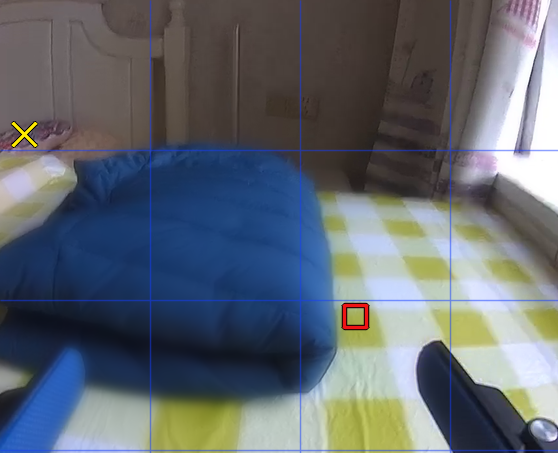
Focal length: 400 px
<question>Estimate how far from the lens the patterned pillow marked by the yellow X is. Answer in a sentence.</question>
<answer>I'd estimate 100.8cm.</answer>
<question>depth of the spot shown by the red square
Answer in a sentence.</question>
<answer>The spot shown by the red square sits about 36.0cm away.</answer>
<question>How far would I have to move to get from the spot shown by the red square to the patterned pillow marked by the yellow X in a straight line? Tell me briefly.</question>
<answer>approx 111.1cm</answer>
